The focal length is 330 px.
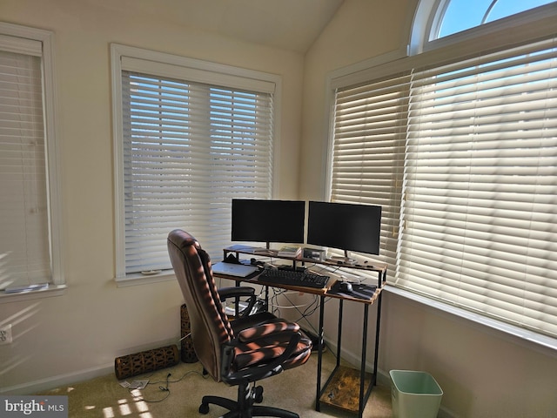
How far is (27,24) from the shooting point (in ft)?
6.68

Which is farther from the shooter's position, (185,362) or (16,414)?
(185,362)

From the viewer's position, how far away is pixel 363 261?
7.88 feet

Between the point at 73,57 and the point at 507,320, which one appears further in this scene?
the point at 73,57

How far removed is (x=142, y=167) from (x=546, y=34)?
101 inches

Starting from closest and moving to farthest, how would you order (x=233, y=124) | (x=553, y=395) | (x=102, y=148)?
(x=553, y=395) → (x=102, y=148) → (x=233, y=124)

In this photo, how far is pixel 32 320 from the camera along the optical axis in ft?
7.17

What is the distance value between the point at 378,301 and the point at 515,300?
853 mm

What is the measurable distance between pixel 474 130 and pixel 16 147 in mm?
2825

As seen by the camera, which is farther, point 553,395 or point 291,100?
point 291,100

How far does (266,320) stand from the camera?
2.13 meters

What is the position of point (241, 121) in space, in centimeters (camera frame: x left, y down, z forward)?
(33, -78, 294)

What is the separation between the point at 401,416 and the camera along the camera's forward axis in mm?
1907

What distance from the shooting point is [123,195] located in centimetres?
242

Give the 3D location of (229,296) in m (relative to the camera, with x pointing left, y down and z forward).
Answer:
(0.32, 0.57, 2.16)

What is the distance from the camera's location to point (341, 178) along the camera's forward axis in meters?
2.80

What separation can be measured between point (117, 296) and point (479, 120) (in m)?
2.68

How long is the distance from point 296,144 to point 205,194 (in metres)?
1.01

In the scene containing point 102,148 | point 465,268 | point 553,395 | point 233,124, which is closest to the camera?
point 553,395

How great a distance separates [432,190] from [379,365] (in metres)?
1.34

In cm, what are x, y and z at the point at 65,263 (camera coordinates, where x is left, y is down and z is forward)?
(146, 37, 227)

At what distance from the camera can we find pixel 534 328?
5.55 feet

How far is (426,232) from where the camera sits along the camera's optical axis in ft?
7.13
